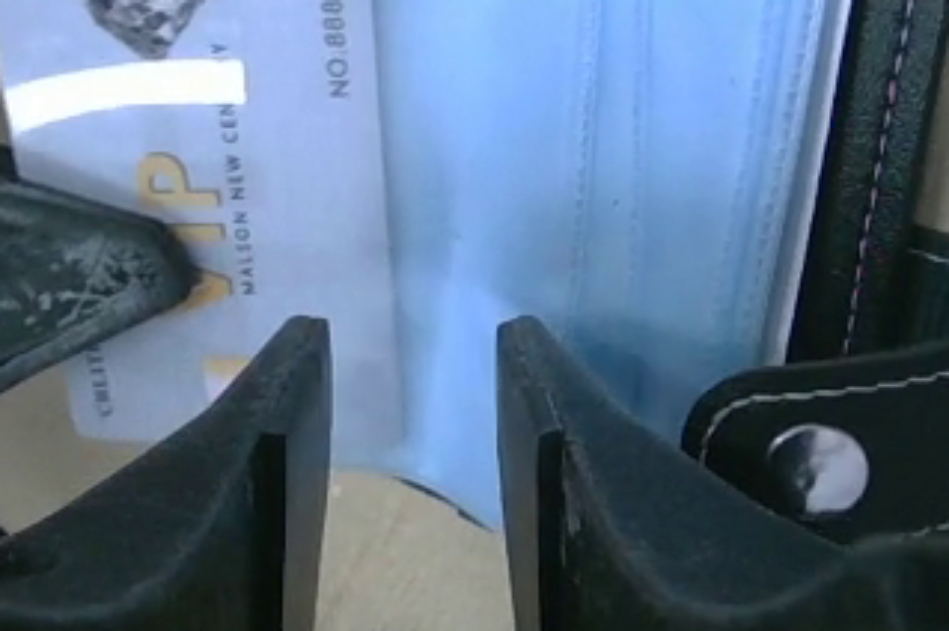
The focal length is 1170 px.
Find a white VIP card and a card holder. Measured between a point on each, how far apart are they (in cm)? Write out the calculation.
White VIP card: pixel (179, 34), depth: about 16.0 cm
Card holder: pixel (899, 421), depth: about 11.0 cm
Offset across the image: about 9.0 cm
Depth offset = 16.0 - 11.0 = 5.0 cm
Straight-line distance = sqrt(offset across the image^2 + depth offset^2) = sqrt(9.0^2 + 5.0^2) = 10.3 cm
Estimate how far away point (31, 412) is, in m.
0.267
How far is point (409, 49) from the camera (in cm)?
15.6
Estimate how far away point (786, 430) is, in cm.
11.0
